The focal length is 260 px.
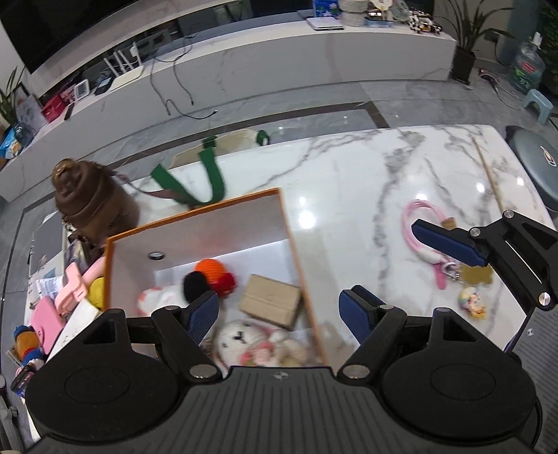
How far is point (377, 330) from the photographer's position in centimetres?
8.0

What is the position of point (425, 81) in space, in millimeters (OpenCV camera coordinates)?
(860, -900, 1173)

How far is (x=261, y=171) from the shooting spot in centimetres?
43.0

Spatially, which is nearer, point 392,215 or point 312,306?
point 312,306

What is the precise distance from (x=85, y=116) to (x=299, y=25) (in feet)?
4.063

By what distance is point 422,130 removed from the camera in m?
0.435

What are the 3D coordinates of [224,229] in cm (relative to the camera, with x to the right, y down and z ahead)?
(-6.6, -0.5, 30.4)

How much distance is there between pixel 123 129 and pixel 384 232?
1.454 m

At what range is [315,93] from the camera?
3.856 feet

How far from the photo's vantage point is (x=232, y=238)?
32.9cm

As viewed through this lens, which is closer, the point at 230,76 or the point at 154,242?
the point at 154,242

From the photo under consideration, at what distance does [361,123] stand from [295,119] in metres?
0.292

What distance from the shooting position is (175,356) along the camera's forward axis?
6.6 cm

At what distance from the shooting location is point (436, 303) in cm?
29.3

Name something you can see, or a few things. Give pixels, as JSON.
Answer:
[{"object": "orange box", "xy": [289, 241]}]

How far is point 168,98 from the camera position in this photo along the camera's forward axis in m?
1.110

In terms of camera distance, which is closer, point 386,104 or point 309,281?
point 309,281

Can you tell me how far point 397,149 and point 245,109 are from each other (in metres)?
0.965
